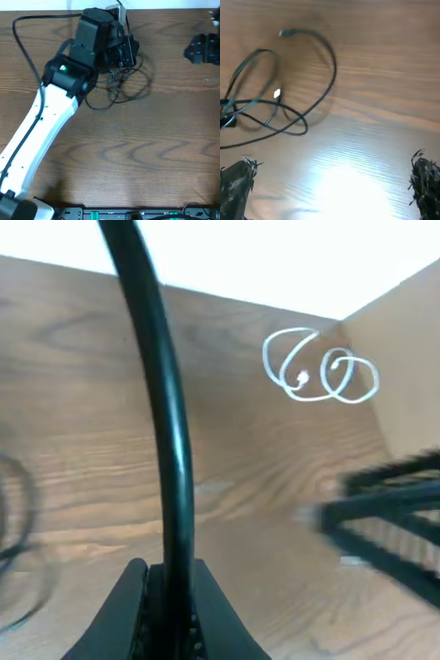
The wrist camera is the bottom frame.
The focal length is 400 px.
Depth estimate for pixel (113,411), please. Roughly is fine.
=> 46 centimeters
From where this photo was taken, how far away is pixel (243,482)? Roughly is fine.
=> 56 centimeters
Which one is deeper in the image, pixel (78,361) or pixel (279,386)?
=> Pixel (279,386)
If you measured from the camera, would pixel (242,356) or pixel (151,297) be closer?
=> Pixel (151,297)
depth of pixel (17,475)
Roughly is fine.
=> 36 centimeters
